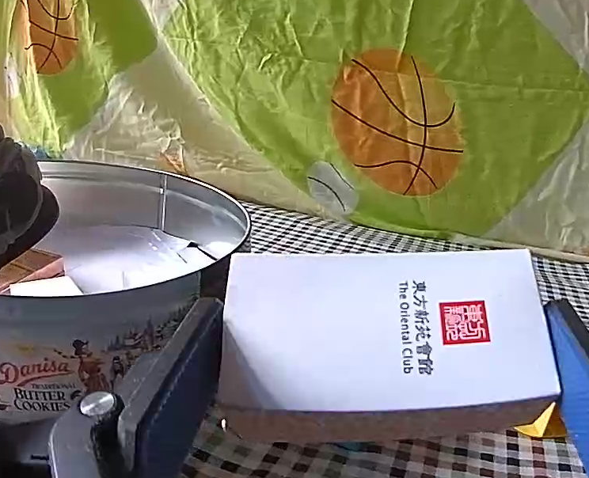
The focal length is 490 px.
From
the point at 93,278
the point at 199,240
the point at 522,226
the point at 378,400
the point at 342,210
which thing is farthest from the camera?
the point at 342,210

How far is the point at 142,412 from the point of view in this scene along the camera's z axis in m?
0.08

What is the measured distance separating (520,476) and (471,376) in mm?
145

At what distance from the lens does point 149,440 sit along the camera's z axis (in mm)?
74

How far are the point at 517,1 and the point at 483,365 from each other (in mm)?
486

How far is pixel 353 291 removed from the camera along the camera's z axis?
0.11 m

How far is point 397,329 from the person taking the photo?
105 mm

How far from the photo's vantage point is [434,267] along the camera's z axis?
0.367ft

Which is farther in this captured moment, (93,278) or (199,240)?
(199,240)

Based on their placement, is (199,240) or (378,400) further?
(199,240)

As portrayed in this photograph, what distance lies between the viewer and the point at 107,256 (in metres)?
0.37

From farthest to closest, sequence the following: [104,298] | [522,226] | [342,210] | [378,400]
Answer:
[342,210]
[522,226]
[104,298]
[378,400]

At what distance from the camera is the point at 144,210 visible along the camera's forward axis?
0.42 m

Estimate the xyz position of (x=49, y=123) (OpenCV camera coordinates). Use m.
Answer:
(-0.353, -0.149, 0.614)

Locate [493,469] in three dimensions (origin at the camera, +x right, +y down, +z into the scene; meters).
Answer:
(0.088, 0.113, 0.199)

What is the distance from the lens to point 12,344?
175 mm

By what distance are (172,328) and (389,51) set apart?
398 millimetres

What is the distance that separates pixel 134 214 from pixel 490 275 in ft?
1.21

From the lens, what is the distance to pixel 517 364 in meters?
0.10

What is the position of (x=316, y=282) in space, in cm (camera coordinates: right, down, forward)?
(0.5, 1.0, 11.4)

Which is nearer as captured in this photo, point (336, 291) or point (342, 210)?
point (336, 291)

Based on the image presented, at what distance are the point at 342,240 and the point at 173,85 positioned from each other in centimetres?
29.2

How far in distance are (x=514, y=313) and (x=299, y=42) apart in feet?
1.56
